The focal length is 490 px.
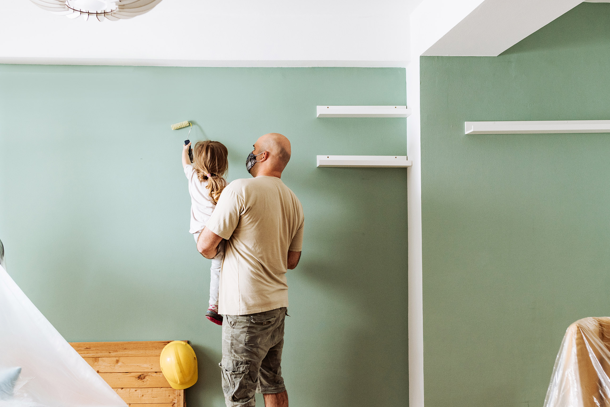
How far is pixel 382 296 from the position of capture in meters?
2.76

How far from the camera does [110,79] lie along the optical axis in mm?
2665

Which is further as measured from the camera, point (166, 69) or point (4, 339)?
point (166, 69)

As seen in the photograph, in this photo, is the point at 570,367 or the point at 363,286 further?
the point at 363,286

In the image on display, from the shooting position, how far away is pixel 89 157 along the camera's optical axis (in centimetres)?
263

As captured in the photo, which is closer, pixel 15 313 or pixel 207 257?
pixel 15 313

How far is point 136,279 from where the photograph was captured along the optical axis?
8.57ft

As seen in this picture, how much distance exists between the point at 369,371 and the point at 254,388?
2.75 feet

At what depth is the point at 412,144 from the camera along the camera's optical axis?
276 centimetres

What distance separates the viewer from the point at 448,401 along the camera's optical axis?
8.44 feet

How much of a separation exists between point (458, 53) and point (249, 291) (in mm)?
1665

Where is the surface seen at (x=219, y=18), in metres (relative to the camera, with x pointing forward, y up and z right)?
(2.67, 1.00, -0.47)

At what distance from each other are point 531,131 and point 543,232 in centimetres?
54

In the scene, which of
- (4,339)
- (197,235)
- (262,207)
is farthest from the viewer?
(197,235)

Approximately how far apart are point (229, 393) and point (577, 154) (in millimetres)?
2180

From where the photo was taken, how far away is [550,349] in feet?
8.64

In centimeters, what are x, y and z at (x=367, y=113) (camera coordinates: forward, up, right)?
(274, 50, 34)

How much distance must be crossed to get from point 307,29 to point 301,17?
0.08 metres

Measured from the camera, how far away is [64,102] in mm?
2628

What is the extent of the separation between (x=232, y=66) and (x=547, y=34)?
170cm

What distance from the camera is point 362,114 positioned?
8.99 feet

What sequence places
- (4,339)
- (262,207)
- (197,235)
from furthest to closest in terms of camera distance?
(197,235) → (262,207) → (4,339)

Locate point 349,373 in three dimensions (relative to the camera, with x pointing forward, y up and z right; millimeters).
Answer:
(2704, -945, 243)
